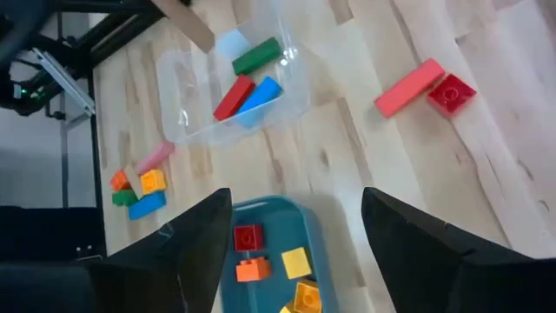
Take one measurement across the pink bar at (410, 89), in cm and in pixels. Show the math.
True size: about 2.5 cm
Opposite edges: (403, 79), (416, 96)
Size in pixels = sqrt((416 - 403)^2 + (96 - 79)^2) = 21 px
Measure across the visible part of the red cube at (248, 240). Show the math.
True size: about 3.3 cm
Opposite edges: (248, 225), (248, 250)
Size in pixels = 250 - 225 = 25 px
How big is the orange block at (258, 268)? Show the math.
True size: about 4.4 cm
Opposite edges: (236, 271), (271, 267)
Size in pixels = sqrt((271 - 236)^2 + (271 - 267)^2) = 35 px
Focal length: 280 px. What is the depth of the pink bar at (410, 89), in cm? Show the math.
Distance = focal length * true size / size in pixels = 280 * 2.5 / 21 = 33.3 cm
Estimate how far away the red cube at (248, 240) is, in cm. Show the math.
Distance = focal length * true size / size in pixels = 280 * 3.3 / 25 = 37.0 cm
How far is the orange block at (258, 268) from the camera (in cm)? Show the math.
Distance = focal length * true size / size in pixels = 280 * 4.4 / 35 = 35.2 cm
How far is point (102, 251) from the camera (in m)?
0.527
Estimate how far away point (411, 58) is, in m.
0.329
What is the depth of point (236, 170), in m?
0.418
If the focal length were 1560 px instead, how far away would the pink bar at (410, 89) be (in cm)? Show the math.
Distance = focal length * true size / size in pixels = 1560 * 2.5 / 21 = 185.7 cm
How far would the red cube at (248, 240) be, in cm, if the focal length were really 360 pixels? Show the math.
Distance = focal length * true size / size in pixels = 360 * 3.3 / 25 = 47.5 cm
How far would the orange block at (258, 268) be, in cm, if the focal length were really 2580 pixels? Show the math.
Distance = focal length * true size / size in pixels = 2580 * 4.4 / 35 = 324.3 cm
